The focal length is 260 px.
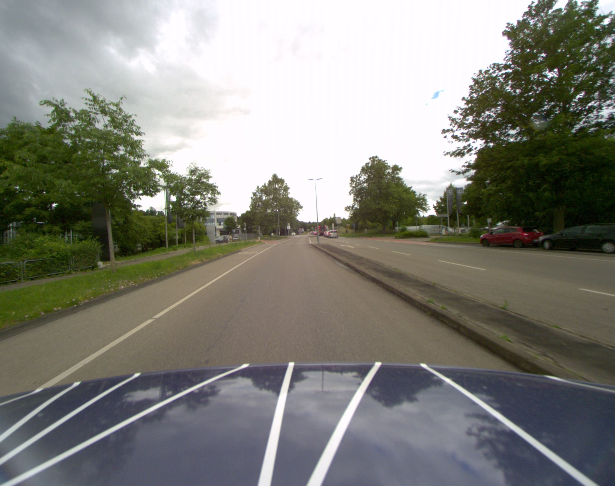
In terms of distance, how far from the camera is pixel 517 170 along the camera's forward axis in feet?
57.9

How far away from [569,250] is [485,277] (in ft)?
32.7

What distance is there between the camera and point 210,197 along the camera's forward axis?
1698 centimetres

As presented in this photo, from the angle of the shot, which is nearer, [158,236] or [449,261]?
[449,261]

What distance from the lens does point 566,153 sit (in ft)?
48.8

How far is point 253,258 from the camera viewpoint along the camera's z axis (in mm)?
16688

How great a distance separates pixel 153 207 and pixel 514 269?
1529cm

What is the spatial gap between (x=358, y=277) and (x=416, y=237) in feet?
115

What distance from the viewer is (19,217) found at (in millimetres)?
14872

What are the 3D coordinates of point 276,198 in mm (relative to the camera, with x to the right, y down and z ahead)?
(-8398, -11694, 66891)

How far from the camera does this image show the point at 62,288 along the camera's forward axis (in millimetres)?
7450

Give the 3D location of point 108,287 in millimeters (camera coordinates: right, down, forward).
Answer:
(-6156, 1368, 7560)

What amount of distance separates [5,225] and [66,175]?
15.4m

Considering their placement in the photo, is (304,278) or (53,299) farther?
(304,278)

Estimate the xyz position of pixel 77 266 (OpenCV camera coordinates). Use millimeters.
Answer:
(-12695, 1283, 13355)

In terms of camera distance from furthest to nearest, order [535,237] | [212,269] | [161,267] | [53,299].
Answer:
[535,237] → [212,269] → [161,267] → [53,299]

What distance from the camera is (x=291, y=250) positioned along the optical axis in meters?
23.1

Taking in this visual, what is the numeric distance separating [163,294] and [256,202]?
208 feet

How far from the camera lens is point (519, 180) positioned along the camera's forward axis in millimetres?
21556

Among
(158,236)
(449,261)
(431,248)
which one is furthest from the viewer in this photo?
(158,236)

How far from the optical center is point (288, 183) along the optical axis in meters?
68.1

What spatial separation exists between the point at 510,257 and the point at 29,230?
28.3 meters

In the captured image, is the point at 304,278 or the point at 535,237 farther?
the point at 535,237
